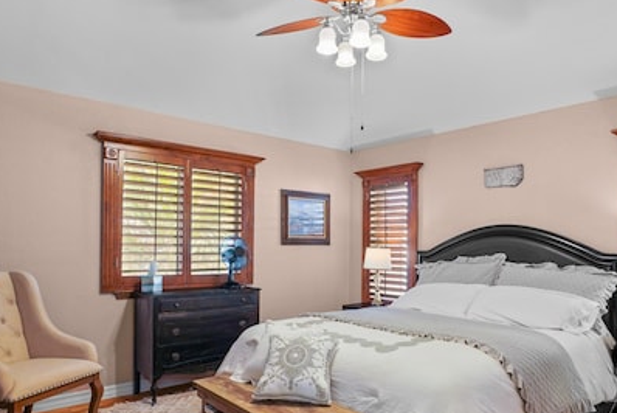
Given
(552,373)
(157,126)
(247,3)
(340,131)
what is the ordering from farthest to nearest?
(340,131) → (157,126) → (247,3) → (552,373)

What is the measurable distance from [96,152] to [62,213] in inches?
22.6

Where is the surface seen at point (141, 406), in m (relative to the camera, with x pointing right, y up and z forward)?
(-1.34, -1.62, 3.80)

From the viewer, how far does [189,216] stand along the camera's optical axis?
4.60 m

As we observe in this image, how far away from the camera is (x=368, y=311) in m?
3.79

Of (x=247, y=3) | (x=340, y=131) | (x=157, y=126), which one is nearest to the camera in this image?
(x=247, y=3)

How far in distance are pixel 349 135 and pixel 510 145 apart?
192 cm

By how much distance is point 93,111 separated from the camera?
4158mm

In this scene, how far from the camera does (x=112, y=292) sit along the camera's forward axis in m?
4.14

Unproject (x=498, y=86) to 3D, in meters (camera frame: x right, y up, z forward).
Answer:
(1.63, 1.02, 4.06)

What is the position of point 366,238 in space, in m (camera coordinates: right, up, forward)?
(0.70, -0.39, 5.58)

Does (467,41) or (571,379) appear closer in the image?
(571,379)

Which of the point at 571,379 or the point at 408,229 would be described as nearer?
the point at 571,379

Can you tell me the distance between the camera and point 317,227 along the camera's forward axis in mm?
5564

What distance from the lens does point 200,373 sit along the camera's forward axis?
415cm

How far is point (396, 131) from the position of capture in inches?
206

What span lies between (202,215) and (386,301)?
2.21 m

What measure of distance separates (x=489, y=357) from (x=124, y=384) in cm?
321

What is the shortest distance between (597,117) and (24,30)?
14.0 feet

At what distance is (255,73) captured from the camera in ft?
14.2

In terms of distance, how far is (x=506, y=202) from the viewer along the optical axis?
4.29m

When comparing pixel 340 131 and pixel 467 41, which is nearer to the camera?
pixel 467 41

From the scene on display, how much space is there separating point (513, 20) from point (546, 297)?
6.38ft
